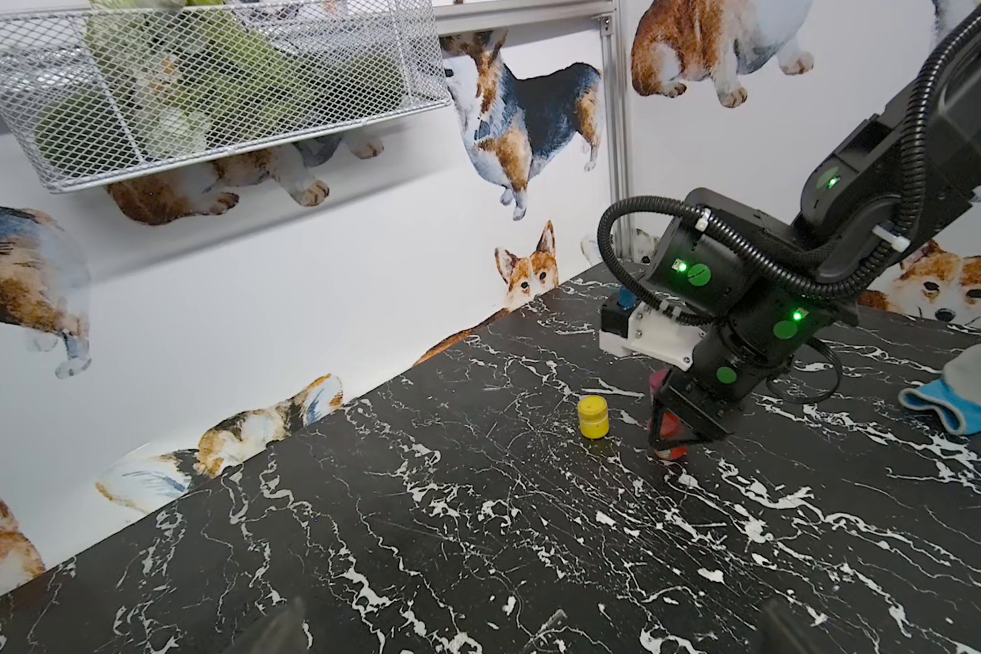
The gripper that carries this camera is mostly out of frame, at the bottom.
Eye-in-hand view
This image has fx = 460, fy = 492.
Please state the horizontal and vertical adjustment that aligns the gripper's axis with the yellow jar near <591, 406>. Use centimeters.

right by 6.3 centimeters, down by 17.8 centimeters

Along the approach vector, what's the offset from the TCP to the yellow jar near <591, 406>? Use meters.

0.377 meters

